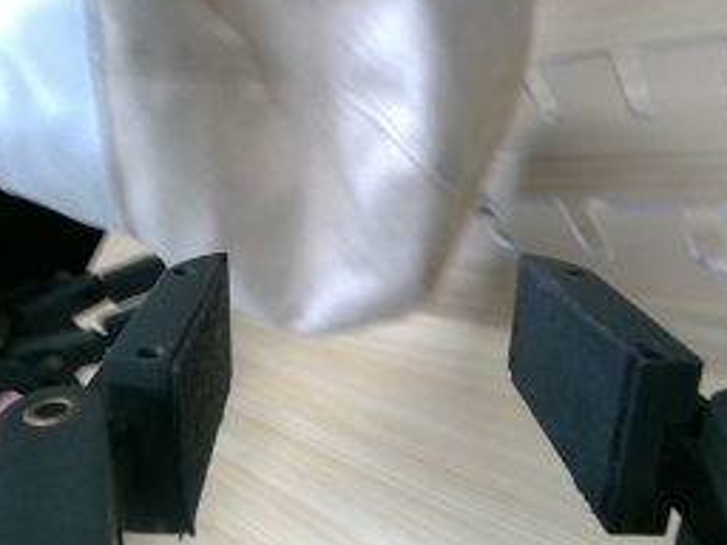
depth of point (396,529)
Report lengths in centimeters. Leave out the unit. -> 27.9
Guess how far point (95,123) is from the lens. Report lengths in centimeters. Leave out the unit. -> 13.7
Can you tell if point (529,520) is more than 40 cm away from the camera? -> No
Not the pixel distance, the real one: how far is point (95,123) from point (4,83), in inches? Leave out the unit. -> 1.0
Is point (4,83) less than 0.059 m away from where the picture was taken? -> No
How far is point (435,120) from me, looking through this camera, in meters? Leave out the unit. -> 0.148
